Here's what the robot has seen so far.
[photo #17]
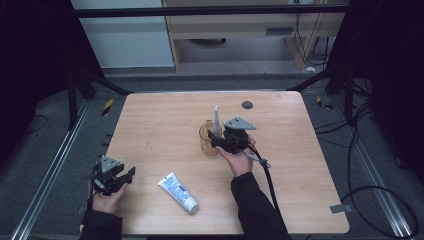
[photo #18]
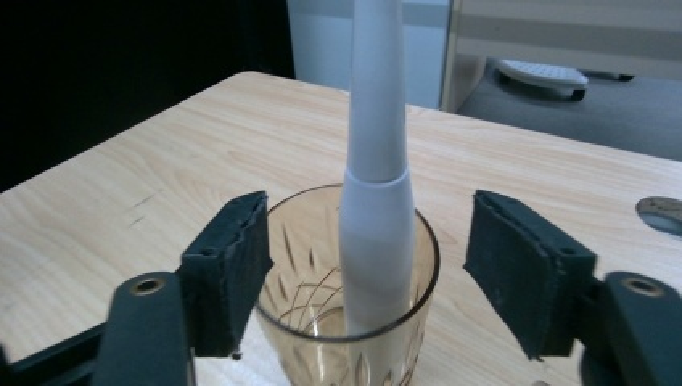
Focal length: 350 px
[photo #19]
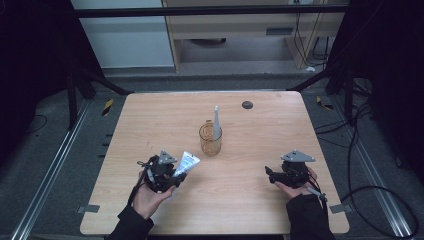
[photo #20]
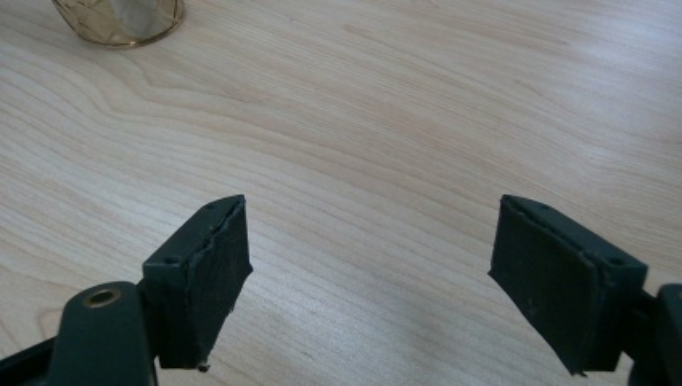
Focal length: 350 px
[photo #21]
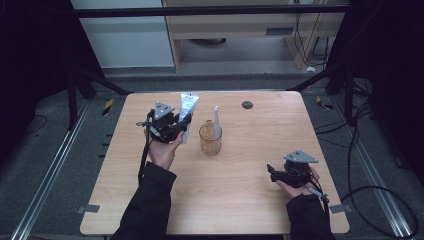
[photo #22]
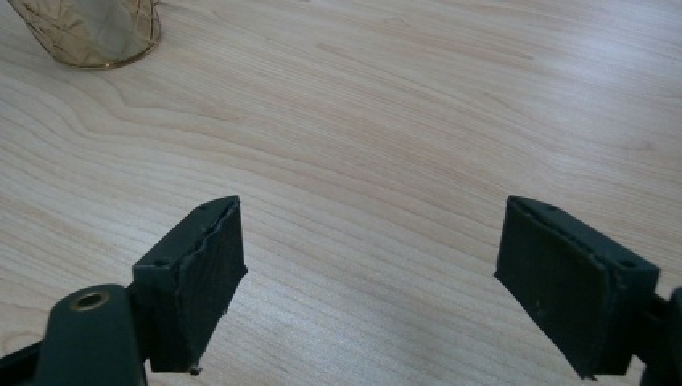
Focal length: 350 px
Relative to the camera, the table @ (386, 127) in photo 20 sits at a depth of 18.7 cm.
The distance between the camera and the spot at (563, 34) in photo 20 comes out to 24.2 cm.
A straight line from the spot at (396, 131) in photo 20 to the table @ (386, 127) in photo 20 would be 0.5 cm long.
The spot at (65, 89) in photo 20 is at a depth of 19.5 cm.
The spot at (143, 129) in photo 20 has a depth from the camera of 18.1 cm.
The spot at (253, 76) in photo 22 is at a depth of 22.1 cm.
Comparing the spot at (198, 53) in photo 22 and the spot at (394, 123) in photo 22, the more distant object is the spot at (198, 53) in photo 22.
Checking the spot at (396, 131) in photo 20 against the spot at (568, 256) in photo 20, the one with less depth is the spot at (568, 256) in photo 20.
